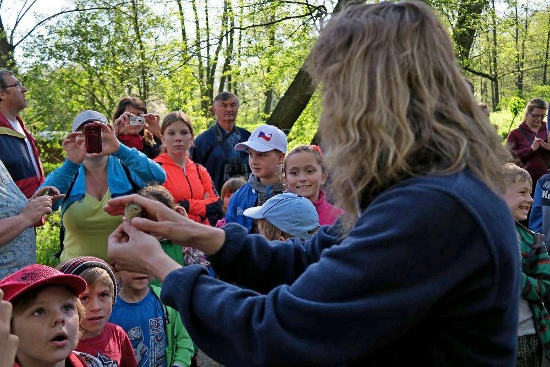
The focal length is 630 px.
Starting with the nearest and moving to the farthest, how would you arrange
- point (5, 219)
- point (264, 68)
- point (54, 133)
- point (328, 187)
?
point (328, 187), point (5, 219), point (54, 133), point (264, 68)

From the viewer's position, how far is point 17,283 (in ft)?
8.30

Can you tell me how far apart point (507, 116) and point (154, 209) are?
2101 centimetres

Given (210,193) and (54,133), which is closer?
(210,193)

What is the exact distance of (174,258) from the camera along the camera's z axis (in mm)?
4496

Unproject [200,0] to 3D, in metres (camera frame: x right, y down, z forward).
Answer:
(-1.78, -4.36, 14.97)

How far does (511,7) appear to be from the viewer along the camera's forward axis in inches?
752

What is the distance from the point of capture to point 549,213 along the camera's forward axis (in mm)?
5434

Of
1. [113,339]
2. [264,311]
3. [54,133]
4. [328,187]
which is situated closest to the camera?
[264,311]

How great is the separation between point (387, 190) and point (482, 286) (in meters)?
0.32

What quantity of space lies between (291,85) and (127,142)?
14.9 ft

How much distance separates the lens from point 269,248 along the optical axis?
87.0 inches

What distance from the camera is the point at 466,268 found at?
145cm

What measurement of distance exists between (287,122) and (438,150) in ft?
27.8

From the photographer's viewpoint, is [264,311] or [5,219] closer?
[264,311]

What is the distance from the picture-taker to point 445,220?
1.43 metres

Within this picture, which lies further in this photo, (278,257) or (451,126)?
(278,257)

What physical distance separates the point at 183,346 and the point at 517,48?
23.8 m

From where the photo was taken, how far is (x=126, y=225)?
204 cm

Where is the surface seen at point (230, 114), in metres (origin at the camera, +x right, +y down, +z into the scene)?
(-0.52, -0.79, 7.22)

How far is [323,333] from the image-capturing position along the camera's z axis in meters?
1.48

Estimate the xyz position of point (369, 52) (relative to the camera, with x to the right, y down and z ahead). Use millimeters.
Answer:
(245, -339, 1625)

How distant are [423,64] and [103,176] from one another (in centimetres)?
367
